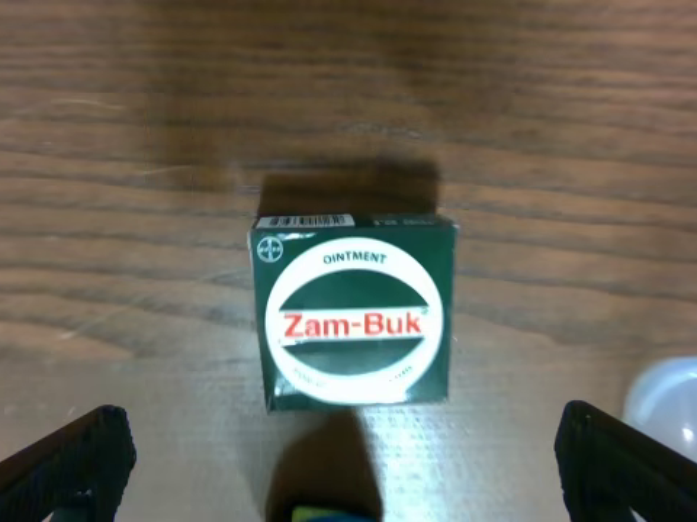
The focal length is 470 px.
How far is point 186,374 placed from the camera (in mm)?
181

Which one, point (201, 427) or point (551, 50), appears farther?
point (201, 427)

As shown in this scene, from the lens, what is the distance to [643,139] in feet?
0.556

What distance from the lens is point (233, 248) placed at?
17.0 cm

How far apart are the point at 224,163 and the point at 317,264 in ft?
0.172

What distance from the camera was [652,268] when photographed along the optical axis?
0.597ft

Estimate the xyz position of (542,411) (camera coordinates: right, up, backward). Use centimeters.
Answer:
(7.9, -6.1, -19.4)

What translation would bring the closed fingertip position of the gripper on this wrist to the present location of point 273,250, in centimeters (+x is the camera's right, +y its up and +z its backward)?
(-1.9, 3.7, -4.7)

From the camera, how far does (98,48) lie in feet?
0.497

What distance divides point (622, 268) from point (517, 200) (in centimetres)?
5.0

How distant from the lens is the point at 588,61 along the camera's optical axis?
16.2 centimetres

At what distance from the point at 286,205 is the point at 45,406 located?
0.412 ft

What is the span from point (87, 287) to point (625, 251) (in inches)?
7.91

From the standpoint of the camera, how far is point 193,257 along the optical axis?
6.70 inches

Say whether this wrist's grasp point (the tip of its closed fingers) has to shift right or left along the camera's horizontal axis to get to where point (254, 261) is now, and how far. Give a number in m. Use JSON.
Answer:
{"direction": "left", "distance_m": 0.024}

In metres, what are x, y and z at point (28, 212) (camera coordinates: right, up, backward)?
(-0.114, 0.017, -0.163)

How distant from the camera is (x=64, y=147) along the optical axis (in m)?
0.158

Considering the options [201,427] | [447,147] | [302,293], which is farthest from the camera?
[201,427]

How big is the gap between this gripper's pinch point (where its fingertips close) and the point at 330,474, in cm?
11.5

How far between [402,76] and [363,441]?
0.141 meters

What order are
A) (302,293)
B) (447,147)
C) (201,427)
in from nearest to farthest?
(302,293), (447,147), (201,427)

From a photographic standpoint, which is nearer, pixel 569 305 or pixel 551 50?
pixel 551 50

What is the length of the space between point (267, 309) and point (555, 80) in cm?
12.4

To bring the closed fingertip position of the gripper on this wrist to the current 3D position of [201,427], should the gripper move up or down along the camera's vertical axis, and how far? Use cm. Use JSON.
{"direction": "down", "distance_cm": 3.3}

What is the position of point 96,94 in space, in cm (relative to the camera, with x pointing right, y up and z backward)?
(-8.5, 5.6, -15.5)

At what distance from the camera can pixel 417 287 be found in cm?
14.7
